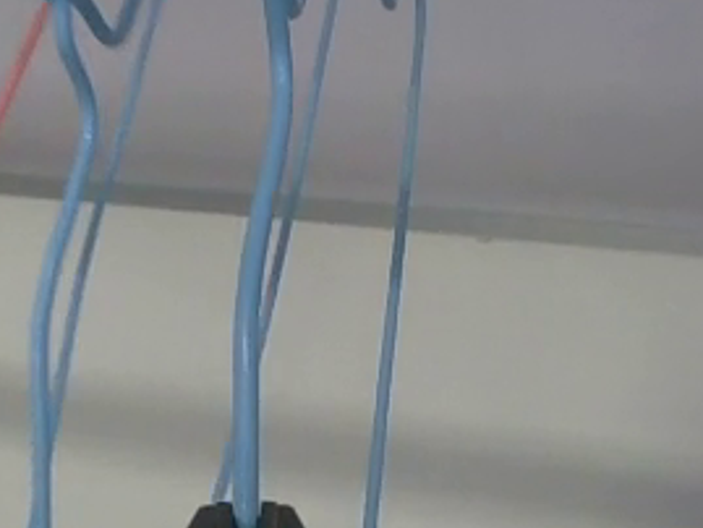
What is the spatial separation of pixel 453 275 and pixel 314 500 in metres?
0.182

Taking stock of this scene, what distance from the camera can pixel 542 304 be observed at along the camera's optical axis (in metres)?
0.668

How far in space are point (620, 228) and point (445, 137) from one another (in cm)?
13.1

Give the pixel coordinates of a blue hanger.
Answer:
(270, 165)

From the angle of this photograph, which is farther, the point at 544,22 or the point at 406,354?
the point at 406,354

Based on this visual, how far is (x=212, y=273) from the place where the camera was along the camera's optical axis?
2.356 ft

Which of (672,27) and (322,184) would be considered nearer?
(672,27)

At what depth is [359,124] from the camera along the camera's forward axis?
688 mm

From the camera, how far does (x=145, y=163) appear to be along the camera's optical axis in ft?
2.514

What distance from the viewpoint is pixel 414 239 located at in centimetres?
71.3

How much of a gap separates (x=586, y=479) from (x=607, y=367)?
0.253 feet

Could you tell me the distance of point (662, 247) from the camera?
0.685 meters

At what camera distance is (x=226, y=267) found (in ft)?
2.361

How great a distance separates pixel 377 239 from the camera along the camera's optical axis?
718mm

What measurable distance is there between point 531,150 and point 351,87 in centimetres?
12.0

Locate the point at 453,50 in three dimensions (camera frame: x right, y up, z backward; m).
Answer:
(0.057, 0.121, -0.624)

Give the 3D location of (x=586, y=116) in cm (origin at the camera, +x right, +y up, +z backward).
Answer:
(13.9, 8.5, -64.3)

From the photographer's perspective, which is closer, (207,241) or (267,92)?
(267,92)
